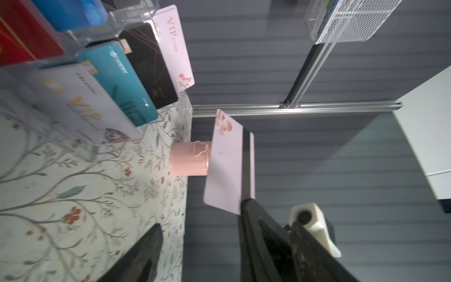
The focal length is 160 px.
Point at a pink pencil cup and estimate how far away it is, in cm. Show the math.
Location: (189, 158)
Opposite edges: (190, 142), (191, 175)
Span in the image = √((191 − 190)² + (175 − 142)²) = 33 px
Real span ≈ 8.6 cm
Depth = focal length × real span ÷ span in the image = 160 × 8.6 ÷ 33 = 41.7 cm
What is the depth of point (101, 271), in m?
0.192
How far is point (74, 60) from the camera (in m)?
0.112
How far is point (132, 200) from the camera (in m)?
0.256
